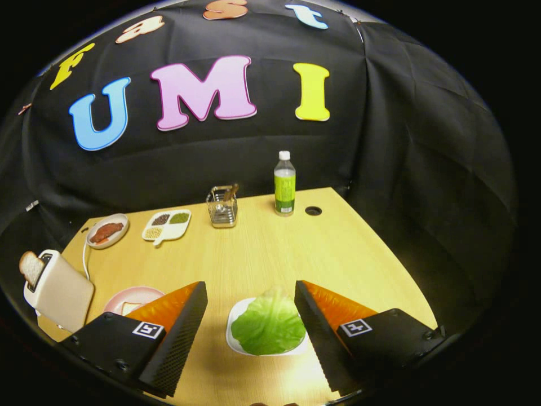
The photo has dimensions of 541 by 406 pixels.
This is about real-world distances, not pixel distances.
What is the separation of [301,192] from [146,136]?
662 mm

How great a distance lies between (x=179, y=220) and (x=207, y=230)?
120mm

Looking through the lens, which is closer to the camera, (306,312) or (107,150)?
(306,312)

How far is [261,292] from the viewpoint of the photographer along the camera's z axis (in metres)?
0.33

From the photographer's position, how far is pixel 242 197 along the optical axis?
0.78m

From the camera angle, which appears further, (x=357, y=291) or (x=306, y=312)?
(x=357, y=291)

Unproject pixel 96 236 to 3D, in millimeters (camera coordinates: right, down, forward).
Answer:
(-652, 137, 451)

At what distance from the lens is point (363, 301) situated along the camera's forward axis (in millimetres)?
284

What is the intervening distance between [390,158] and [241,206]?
731 millimetres

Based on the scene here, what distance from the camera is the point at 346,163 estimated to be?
0.85m

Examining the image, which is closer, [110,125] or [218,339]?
[218,339]

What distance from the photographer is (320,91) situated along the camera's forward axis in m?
0.62

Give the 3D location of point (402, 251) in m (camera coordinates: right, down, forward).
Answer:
(0.699, 0.274, 0.758)

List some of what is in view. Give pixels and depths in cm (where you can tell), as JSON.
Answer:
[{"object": "small white tray", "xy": [231, 340], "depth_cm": 22.5}, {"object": "white toaster", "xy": [60, 290]}, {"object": "pink plate", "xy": [129, 297], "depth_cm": 26.7}, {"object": "wooden table", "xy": [271, 254], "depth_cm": 43.4}, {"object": "wire holder", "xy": [222, 207]}, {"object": "green-labelled bottle", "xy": [284, 184], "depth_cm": 51.4}]

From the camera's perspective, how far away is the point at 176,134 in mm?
572

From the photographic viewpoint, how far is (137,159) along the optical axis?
1.876 ft

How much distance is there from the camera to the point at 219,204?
51.9cm

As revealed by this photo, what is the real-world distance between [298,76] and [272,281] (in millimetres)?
795
